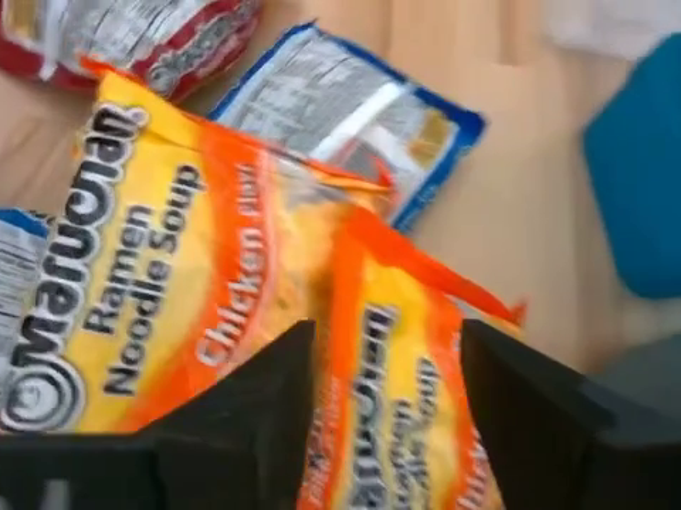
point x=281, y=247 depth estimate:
15 cm
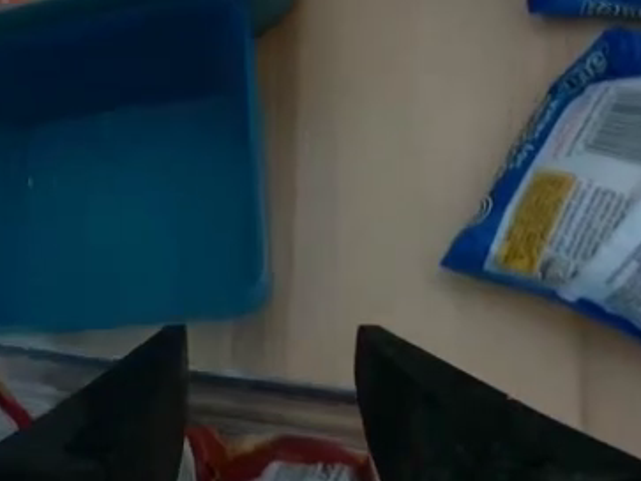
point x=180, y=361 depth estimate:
9 cm
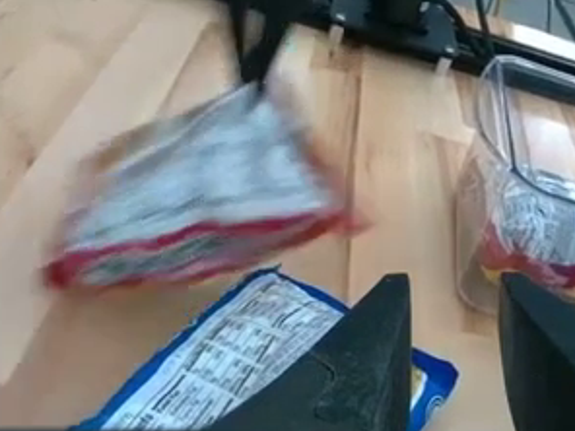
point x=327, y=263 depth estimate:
37 cm
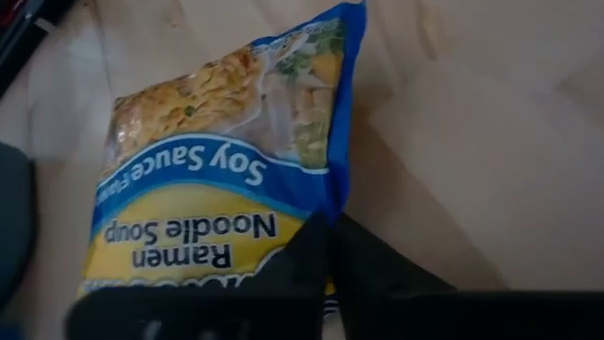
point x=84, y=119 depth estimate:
28 cm
